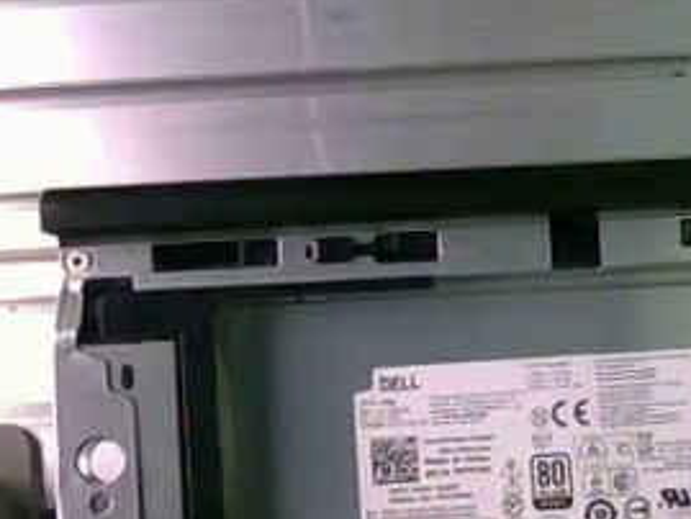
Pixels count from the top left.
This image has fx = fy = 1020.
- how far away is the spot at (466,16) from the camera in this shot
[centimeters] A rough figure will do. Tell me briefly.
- The depth of the spot at (466,16) is 39 cm.
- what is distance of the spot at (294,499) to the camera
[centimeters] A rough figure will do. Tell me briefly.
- In this image, the depth of the spot at (294,499) is roughly 22 cm.
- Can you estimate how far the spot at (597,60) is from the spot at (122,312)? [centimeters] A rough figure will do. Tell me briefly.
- From the spot at (122,312) to the spot at (597,60) it is 23 cm.
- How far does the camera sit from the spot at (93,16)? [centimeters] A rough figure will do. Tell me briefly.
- The distance from the camera to the spot at (93,16) is 41 cm.
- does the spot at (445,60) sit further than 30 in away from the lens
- nope
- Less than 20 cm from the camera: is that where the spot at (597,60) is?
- nope
